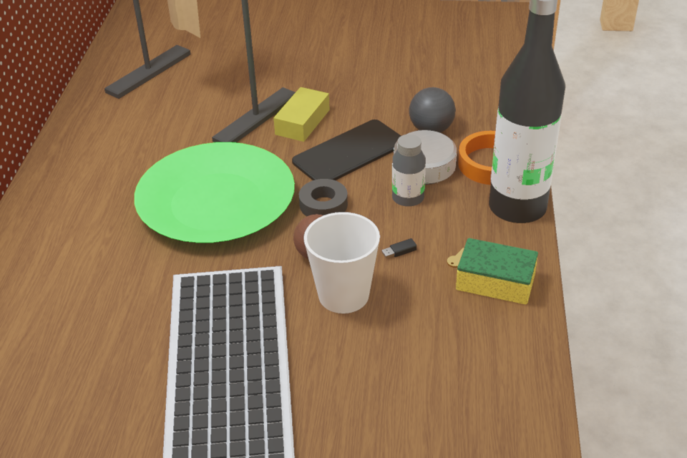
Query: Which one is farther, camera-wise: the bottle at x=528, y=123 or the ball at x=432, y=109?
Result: the ball
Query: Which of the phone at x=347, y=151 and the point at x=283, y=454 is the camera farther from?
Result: the phone at x=347, y=151
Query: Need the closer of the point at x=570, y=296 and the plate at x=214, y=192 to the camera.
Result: the plate at x=214, y=192
